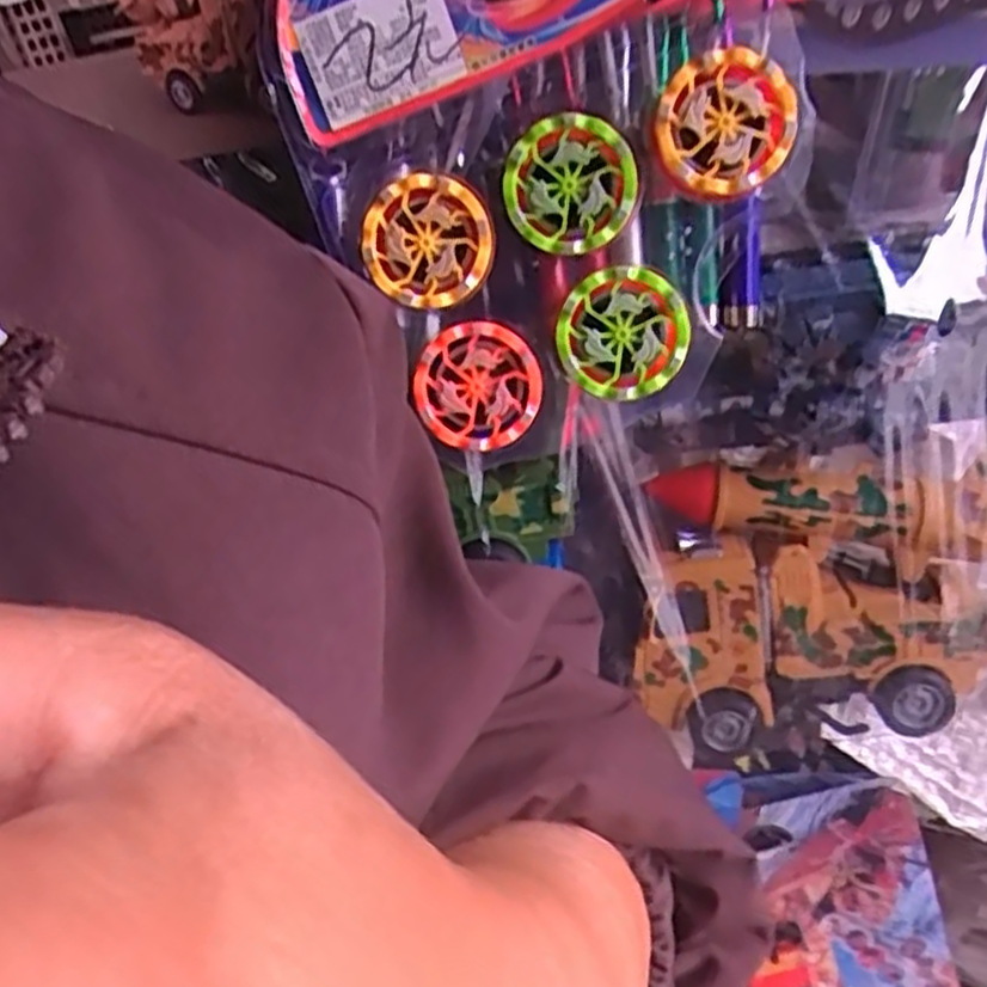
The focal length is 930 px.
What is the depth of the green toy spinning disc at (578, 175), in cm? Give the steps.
Endpoints: (569, 111), (569, 256)
True span ≈ 4.6 cm
Apparent span = 256 - 111 = 145 px
Depth = focal length × true span / apparent span = 930 × 4.6 / 145 = 29.5 cm
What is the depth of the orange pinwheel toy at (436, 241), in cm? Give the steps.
Endpoints: (426, 172), (426, 311)
True span ≈ 4.5 cm
Apparent span = 311 - 172 = 139 px
Depth = focal length × true span / apparent span = 930 × 4.5 / 139 = 30.1 cm
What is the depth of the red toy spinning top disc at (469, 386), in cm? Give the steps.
Endpoints: (480, 320), (480, 453)
True span ≈ 4.4 cm
Apparent span = 453 - 320 = 133 px
Depth = focal length × true span / apparent span = 930 × 4.4 / 133 = 30.8 cm
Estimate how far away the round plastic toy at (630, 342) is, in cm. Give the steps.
Endpoints: (554, 333), (691, 333)
True span ≈ 4.4 cm
Apparent span = 691 - 554 = 137 px
Depth = focal length × true span / apparent span = 930 × 4.4 / 137 = 29.9 cm
